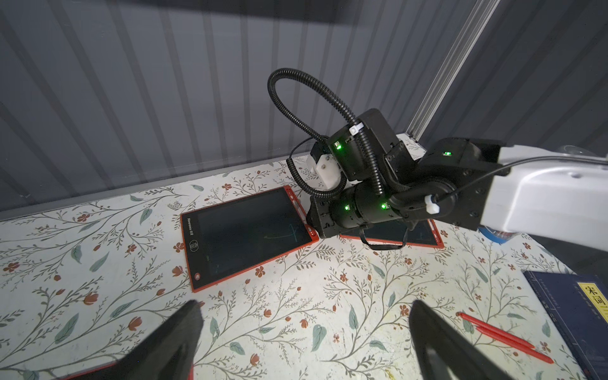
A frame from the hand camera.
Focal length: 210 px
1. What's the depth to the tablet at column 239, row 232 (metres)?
0.388 metres.
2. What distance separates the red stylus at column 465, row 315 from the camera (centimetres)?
35.5 centimetres.
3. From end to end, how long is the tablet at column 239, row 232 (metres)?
0.221 metres.
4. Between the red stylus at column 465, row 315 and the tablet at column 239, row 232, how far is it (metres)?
0.406 metres.
